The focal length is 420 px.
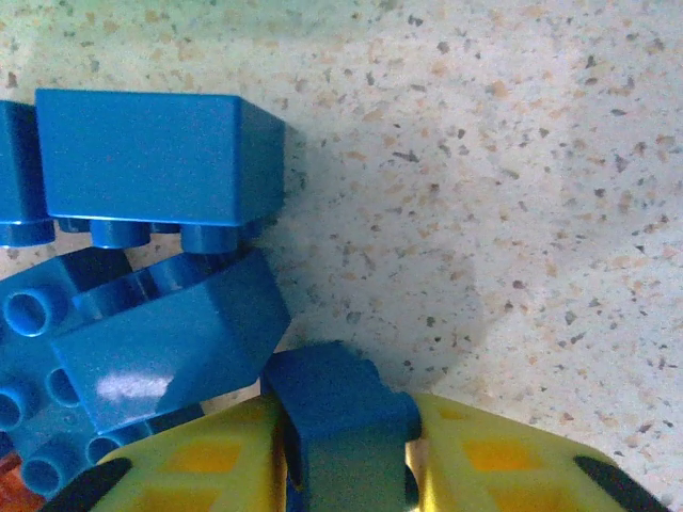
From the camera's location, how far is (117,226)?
68 millimetres

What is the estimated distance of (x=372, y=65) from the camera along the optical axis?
8.6cm

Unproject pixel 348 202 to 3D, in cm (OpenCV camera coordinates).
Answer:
(0.1, -1.3, 9.3)

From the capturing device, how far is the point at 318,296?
0.098m

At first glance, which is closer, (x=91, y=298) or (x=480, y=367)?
(x=91, y=298)

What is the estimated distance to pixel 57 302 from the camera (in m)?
0.079

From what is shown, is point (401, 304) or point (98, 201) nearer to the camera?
point (98, 201)

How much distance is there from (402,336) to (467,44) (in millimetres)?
64

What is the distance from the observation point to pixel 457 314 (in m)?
0.096

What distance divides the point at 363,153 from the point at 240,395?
65mm

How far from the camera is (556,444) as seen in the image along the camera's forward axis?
0.066 meters

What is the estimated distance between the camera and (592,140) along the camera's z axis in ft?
0.283

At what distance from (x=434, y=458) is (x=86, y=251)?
0.079 m

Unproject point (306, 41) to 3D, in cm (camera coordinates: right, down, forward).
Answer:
(-0.8, -4.6, 8.6)

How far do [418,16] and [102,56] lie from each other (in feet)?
0.223

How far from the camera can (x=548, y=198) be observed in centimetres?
8.9
